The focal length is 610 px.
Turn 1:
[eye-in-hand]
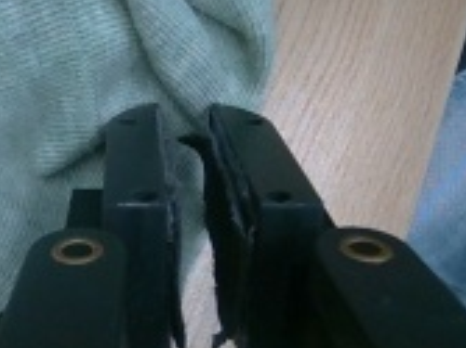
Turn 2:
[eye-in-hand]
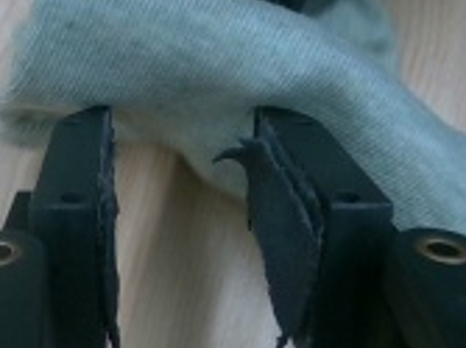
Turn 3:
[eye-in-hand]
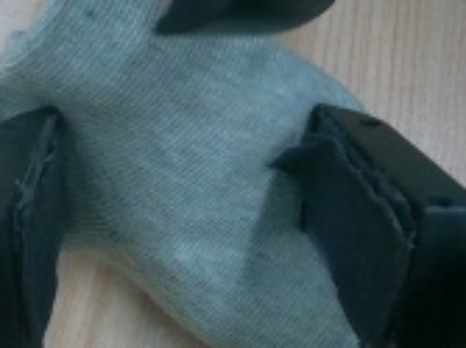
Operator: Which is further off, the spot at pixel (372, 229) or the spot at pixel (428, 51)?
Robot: spot at pixel (428, 51)
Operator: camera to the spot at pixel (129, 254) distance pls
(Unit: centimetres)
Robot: 10.3
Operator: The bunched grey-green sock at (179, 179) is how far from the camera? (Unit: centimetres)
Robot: 9.9
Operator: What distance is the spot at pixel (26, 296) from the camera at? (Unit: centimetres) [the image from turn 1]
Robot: 6.2
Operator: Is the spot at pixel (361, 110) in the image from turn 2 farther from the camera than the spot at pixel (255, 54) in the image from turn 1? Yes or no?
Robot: No
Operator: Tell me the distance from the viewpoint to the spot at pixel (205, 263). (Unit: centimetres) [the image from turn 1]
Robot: 10.8
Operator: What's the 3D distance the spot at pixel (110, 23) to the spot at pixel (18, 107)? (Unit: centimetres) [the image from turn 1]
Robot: 2.1
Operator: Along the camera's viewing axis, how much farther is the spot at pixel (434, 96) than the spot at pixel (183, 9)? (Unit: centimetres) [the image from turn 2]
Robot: 6.6
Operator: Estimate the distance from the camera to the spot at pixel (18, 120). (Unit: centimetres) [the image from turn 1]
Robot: 9.1
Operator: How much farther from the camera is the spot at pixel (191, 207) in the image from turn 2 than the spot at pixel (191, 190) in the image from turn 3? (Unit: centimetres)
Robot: 3.3
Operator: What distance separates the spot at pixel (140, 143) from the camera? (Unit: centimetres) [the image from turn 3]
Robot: 9.7
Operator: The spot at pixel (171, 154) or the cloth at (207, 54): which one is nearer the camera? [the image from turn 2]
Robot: cloth at (207, 54)
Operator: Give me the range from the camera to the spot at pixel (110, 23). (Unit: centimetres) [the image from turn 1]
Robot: 9.9
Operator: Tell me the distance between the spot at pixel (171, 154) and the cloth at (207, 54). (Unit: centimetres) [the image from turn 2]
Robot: 5.4
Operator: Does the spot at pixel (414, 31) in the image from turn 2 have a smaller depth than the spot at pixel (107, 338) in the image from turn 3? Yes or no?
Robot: No
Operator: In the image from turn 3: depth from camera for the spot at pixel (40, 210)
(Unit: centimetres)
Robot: 8.1
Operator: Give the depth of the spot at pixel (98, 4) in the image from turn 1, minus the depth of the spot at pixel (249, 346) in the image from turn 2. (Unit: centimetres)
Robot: -3.0
